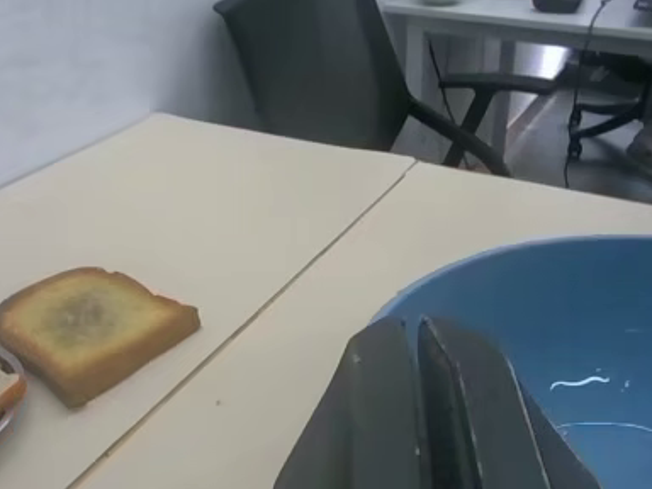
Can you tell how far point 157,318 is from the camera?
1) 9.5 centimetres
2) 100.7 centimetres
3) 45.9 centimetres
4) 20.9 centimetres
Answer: 3
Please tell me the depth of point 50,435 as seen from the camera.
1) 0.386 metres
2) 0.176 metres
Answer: 1
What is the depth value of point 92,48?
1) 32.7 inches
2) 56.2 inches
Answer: 1
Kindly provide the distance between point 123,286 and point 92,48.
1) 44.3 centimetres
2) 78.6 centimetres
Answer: 1
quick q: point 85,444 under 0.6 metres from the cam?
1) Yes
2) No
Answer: 1
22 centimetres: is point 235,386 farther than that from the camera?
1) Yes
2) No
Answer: 1
